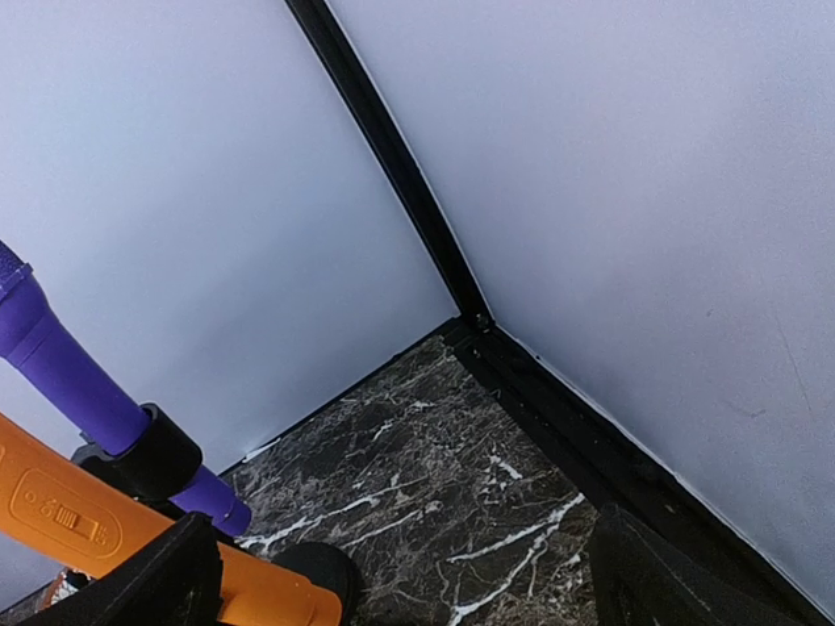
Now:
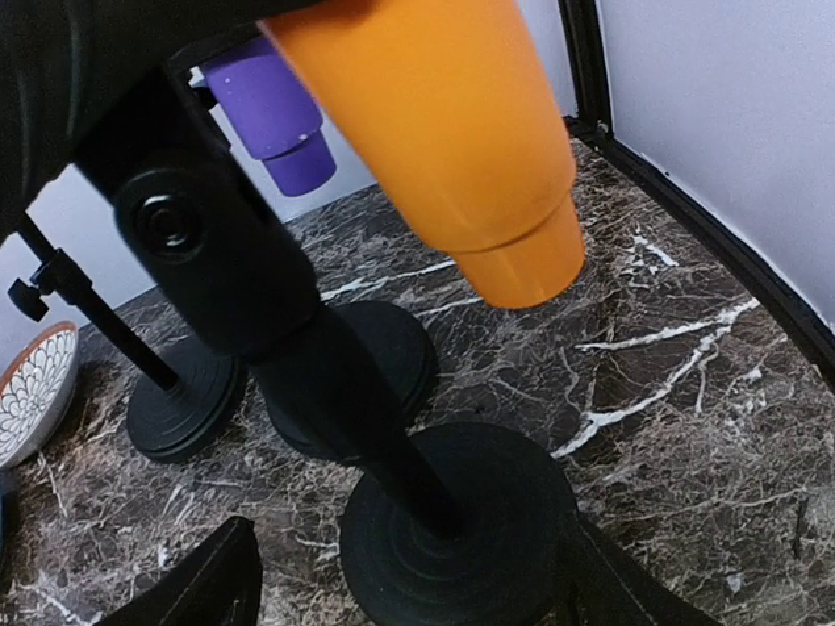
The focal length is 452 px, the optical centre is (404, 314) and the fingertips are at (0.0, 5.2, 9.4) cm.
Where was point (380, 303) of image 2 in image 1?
[318, 538]
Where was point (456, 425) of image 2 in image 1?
[375, 624]
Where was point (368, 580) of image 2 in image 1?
out of view
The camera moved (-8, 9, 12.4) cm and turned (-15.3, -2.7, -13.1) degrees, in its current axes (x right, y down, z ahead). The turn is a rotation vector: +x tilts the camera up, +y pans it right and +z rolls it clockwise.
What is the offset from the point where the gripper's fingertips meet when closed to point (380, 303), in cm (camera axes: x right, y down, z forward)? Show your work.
Same point in image 1: (318, 538)
Lens distortion: too large to triangulate
Estimated depth ≈ 29.4 cm
Right of the camera = (x - centre x) · depth / focal length = (380 - 404) · 29.4 / 452 = -1.6 cm
Down from the camera = (y - centre y) · depth / focal length = (303 - 314) · 29.4 / 452 = -0.7 cm
Offset = (right, down, depth) - fingertips = (-1.6, -0.7, 29.4) - (0.0, 5.2, 9.4) = (-1.6, -5.9, 20.0) cm
Is that point where the fingertips would close? no
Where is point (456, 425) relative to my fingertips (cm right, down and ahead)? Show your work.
Same point in image 1: (375, 624)
Lens distortion: too large to triangulate
Estimated depth ≈ 21.4 cm
Right of the camera = (x - centre x) · depth / focal length = (456 - 404) · 21.4 / 452 = 2.5 cm
Down from the camera = (y - centre y) · depth / focal length = (425 - 314) · 21.4 / 452 = 5.3 cm
Offset = (right, down, depth) - fingertips = (2.5, 5.3, 21.4) - (0.0, 5.2, 9.4) = (2.5, 0.1, 12.0) cm
Is that point where the fingertips would close? no
